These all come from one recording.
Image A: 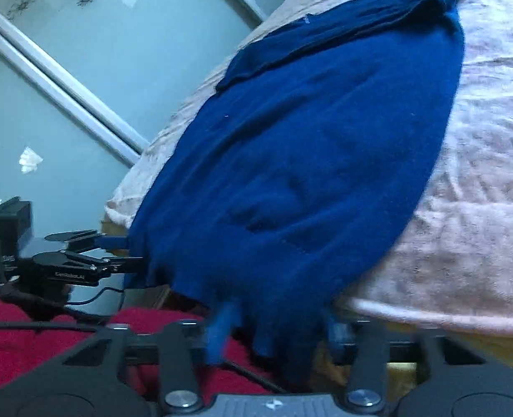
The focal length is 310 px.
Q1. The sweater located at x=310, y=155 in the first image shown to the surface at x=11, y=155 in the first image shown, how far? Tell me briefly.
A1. About 94.3 cm, straight-line.

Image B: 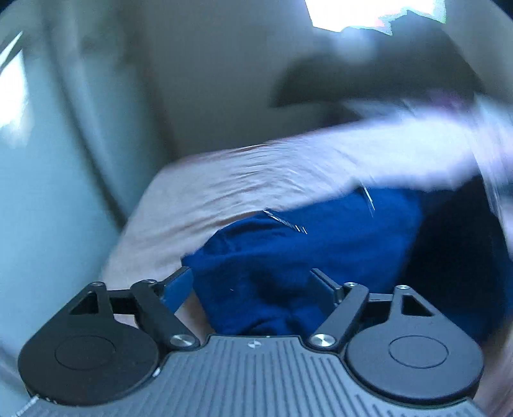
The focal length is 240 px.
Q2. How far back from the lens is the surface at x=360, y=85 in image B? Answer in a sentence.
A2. It's roughly 135.6 cm from the lens.

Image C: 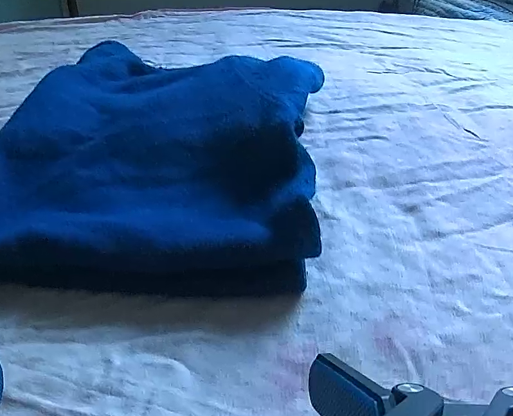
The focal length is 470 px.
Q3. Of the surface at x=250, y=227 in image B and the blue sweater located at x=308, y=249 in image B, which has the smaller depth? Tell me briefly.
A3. the blue sweater located at x=308, y=249 in image B

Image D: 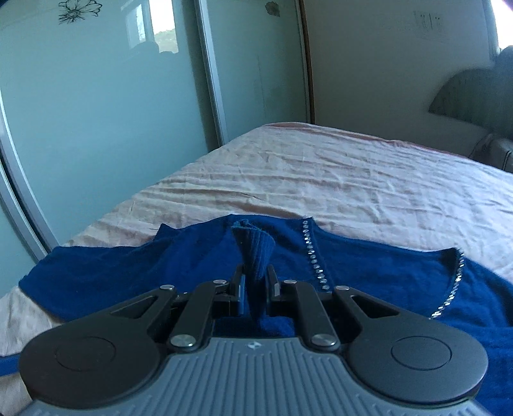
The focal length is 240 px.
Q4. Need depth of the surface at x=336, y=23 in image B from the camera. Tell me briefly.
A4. Looks like 115.2 cm.

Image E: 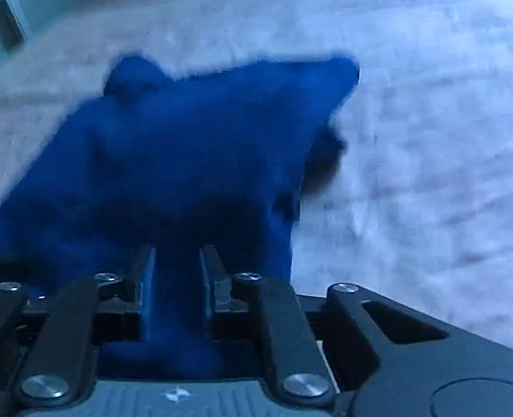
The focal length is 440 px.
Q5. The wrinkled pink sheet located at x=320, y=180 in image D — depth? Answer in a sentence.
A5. That's 36.8 cm.

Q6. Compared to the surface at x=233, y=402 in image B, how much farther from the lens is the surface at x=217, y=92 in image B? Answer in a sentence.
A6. My estimate is 135.3 cm.

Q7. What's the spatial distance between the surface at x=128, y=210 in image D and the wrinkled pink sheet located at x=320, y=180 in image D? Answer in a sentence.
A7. The distance is about 31.0 cm.

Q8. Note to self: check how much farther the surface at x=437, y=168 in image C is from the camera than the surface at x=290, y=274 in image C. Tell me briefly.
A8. Roughly 9.4 cm farther from the camera.

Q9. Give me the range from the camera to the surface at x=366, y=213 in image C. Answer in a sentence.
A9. It's 25.8 cm away.

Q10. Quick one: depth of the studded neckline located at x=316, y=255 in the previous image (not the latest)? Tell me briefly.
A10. Somewhere near 23.2 cm.

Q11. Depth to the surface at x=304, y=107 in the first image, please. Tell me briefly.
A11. 28.3 cm or so.

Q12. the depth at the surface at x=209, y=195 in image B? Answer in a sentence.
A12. The surface at x=209, y=195 in image B sits about 51.4 cm away.

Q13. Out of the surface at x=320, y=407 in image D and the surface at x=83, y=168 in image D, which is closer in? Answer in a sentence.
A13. That would be the surface at x=320, y=407 in image D.

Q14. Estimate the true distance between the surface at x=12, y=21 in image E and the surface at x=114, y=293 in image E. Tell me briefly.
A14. Best guess: 114.2 cm.

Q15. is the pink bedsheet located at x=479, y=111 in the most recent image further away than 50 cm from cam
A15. no

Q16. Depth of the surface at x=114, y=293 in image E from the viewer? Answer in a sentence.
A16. I'd say 9.4 cm.

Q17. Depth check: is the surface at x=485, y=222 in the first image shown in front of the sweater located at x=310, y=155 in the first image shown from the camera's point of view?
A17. yes

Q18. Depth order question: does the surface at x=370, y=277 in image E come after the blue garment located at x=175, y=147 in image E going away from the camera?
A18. no

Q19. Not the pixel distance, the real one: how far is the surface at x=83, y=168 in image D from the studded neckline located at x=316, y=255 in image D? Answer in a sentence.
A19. It comes to 65.3 cm.

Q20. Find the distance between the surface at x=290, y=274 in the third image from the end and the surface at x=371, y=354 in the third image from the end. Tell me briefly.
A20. About 5.0 cm apart.

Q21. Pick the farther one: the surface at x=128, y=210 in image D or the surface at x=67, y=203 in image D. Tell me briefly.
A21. The surface at x=67, y=203 in image D.

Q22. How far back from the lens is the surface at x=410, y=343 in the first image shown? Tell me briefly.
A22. Looks like 7.5 cm.

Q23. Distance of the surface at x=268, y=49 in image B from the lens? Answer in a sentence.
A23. That's 124.9 cm.

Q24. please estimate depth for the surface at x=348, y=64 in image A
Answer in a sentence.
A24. It's 28.4 cm away.

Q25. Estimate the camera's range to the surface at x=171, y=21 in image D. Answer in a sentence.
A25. Its depth is about 58.6 cm.

